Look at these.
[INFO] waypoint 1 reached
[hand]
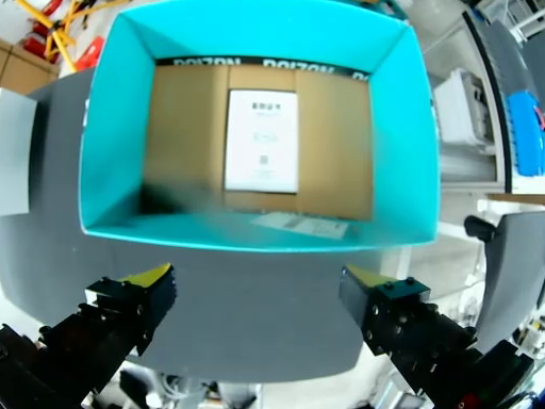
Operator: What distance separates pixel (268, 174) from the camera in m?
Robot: around 0.345 meters
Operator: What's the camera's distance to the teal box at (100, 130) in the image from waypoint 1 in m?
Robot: around 0.199 meters
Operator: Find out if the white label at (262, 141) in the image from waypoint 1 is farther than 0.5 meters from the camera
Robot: no
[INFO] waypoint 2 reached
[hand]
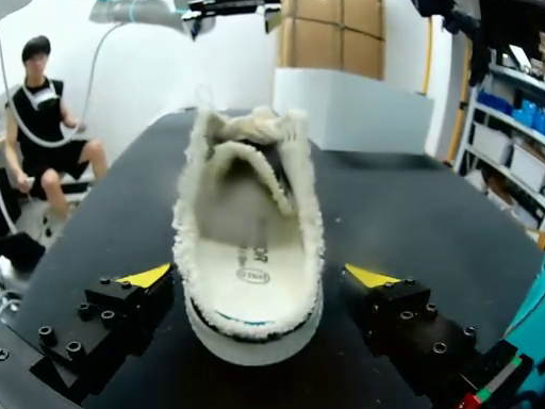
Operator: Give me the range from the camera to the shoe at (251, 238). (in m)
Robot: around 0.140 meters
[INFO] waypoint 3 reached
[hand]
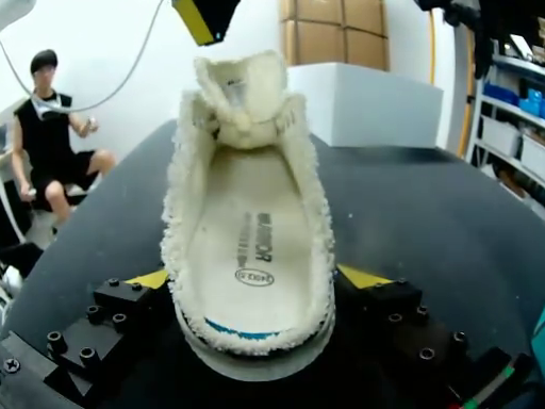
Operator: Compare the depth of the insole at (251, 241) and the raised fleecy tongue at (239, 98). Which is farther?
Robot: the raised fleecy tongue
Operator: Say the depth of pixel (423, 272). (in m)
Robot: around 0.130 meters
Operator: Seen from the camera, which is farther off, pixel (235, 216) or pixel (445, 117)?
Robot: pixel (445, 117)
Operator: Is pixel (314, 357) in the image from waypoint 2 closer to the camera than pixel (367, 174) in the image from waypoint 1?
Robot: yes
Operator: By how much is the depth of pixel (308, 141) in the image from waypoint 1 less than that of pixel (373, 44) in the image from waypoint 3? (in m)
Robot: 0.845 meters
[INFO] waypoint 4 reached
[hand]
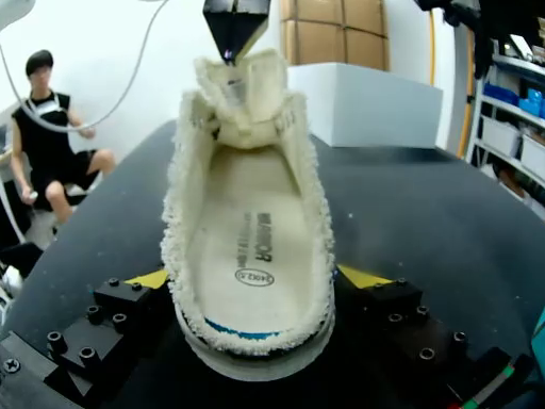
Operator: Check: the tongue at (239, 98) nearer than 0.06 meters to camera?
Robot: no
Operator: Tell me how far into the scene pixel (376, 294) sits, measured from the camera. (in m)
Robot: around 0.074 meters
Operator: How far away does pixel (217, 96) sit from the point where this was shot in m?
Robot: around 0.126 meters
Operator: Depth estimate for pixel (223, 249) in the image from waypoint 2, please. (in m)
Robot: around 0.128 meters
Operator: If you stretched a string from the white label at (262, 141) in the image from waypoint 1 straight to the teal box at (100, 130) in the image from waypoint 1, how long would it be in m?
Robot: around 0.236 meters
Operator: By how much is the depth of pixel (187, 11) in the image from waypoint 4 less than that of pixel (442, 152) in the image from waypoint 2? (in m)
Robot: 0.710 meters
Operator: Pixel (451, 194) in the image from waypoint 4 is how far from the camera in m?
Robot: around 0.231 meters
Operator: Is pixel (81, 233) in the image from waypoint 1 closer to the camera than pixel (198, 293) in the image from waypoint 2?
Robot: no
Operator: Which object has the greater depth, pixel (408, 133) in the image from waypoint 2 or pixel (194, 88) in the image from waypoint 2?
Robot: pixel (194, 88) in the image from waypoint 2
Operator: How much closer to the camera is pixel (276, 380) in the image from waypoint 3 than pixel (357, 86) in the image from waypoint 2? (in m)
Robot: 0.257 meters
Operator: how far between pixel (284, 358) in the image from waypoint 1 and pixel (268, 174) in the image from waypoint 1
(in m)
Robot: around 0.358 meters
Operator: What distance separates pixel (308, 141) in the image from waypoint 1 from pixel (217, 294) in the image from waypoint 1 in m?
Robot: around 0.296 meters
